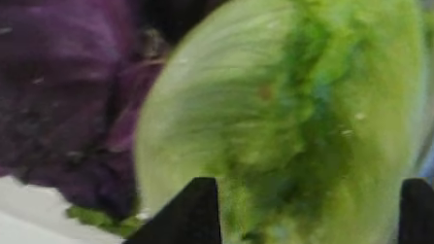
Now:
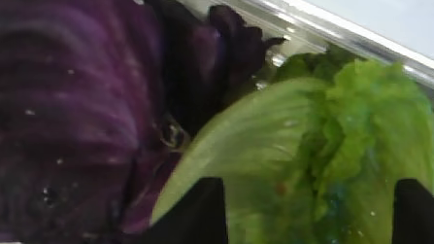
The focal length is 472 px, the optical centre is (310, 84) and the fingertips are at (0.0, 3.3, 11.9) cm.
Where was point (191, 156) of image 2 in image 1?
[173, 66]
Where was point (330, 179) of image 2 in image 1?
[315, 82]
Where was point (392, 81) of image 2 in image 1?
out of view
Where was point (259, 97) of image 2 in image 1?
[241, 1]
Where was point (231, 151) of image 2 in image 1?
[213, 57]
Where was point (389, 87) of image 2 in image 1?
out of view
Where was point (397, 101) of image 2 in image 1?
out of view
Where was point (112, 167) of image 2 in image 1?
[93, 83]
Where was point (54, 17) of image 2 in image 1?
out of view
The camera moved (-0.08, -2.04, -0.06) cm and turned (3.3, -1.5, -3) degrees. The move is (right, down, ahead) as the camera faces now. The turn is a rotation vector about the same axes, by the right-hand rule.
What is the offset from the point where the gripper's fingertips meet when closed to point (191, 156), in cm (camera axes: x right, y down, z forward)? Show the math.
Match in image 1: (173, 66)
Lens distortion: small
Without the rotation = (173, 66) rotated by (-3.3, 1.5, 3) degrees = (187, 86)
Parallax in y = 86 - 156 = -70 px
Pixels from centre = 86 - 84 = 2 px
Depth = (focal length × move down - pixels from centre × move ahead) / parallax = (472 × (-2.04) - 2 × (-0.06)) / (-70) = (-962.88 - (-0.12)) / (-70) = -962.76 / (-70) = 13.8 cm
Right of the camera = (x - centre x) × depth / focal length = (191 - 310) × 13.8 / 472 = -3.5 cm
Down from the camera = (y - centre y) × depth / focal length = (156 - 84) × 13.8 / 472 = 2.1 cm
From the fingertips = (right, down, depth) - fingertips = (-3.5, 2.1, 13.8) - (0.0, 3.3, 11.9) = (-3.5, -1.2, 1.9) cm
Would closing now pinch that exact spot? no
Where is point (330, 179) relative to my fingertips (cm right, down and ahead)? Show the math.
Match in image 1: (315, 82)
Lens distortion: small
Without the rotation = (315, 82) rotated by (-3.3, 1.5, 3) degrees = (327, 110)
Parallax in y = 110 - 179 = -69 px
Pixels from centre = 110 - 84 = 26 px
Depth = (focal length × move down - pixels from centre × move ahead) / parallax = (472 × (-2.04) - 26 × (-0.06)) / (-69) = (-962.88 - (-1.56)) / (-69) = -961.32 / (-69) = 13.9 cm
Right of the camera = (x - centre x) × depth / focal length = (330 - 310) × 13.9 / 472 = 0.6 cm
Down from the camera = (y - centre y) × depth / focal length = (179 - 84) × 13.9 / 472 = 2.8 cm
From the fingertips = (right, down, depth) - fingertips = (0.6, 2.8, 13.9) - (0.0, 3.3, 11.9) = (0.6, -0.5, 2.0) cm
Would closing now pinch that exact spot? no
